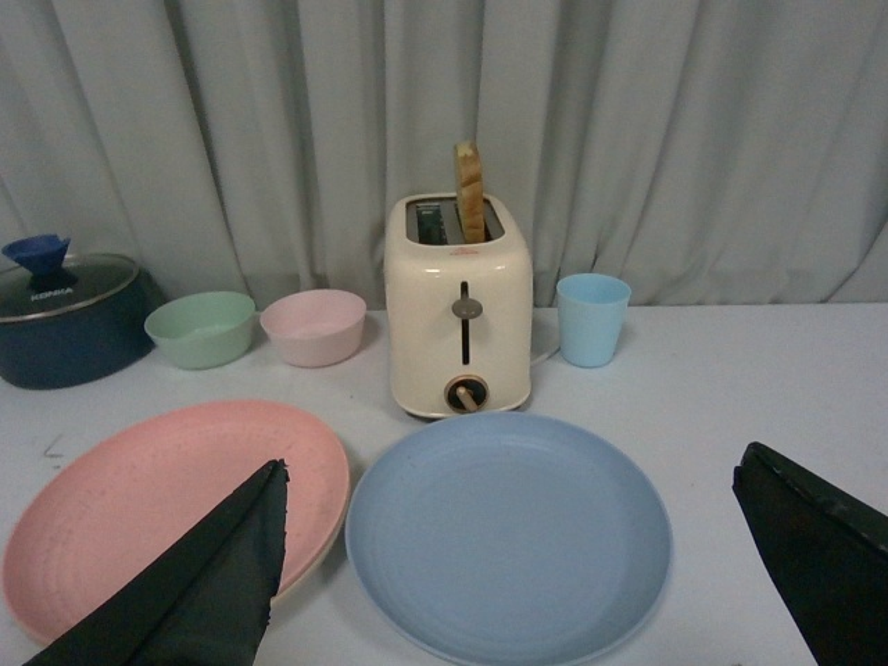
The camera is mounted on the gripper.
Exercise: find the lateral displacement from the fingertips to the light blue plate near x=509, y=540. Measure in centimetres. No need to be exact. Format: JSON Use signs: + is right. Answer: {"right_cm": 4}
distance left right from fingers to the pink plate near x=136, y=491? Measure in centimetres. No need to be exact. Format: JSON Count right as positive. Answer: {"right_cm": -26}
How far must the end effector move forward until its tips are level with the light blue plate near x=509, y=540? Measure in centimetres. No need to be exact. Format: JSON Answer: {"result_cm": 20}
The pink plate near x=136, y=491: still ahead of the fingertips after they advance 10 cm in the direction they face? Format: JSON Answer: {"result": true}
